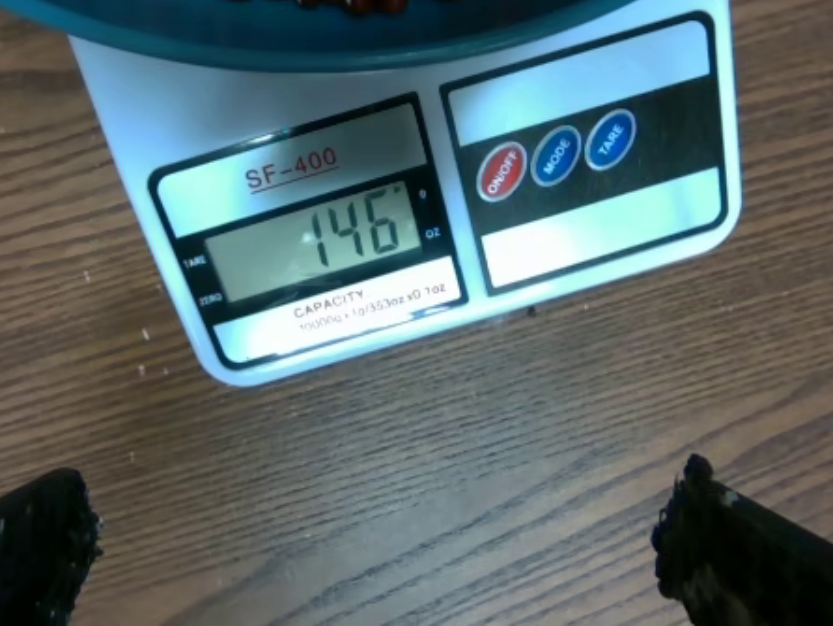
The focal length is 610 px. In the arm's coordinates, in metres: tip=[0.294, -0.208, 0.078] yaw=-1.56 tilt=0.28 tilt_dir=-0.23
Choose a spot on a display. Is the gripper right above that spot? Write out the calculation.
Display: pixel (353, 230)
Going straight down, the gripper lands at: (367, 350)
Offset right in the picture ≈ -0.005 m
Offset up in the picture ≈ 0.037 m
Picture right, in the arm's axes = (cos(yaw), sin(yaw)) = (cos(-1.56), sin(-1.56)) = (0.011, -1.000)
Picture up, in the arm's axes = (-sin(yaw), cos(yaw)) = (1.000, 0.011)
Move = offset right * picture right + offset up * picture up = -0.005 * (0.011, -1.000) + 0.037 * (1.000, 0.011) = (0.037, 0.005) m
Goal = tip + move = (0.294, -0.208) + (0.037, 0.005) = (0.331, -0.203) m
Distance to move = sqrt(0.037^2 + 0.005^2) = 0.037 m
Lined up (within 0.02 m)? 0.037 >= 0.02, so no
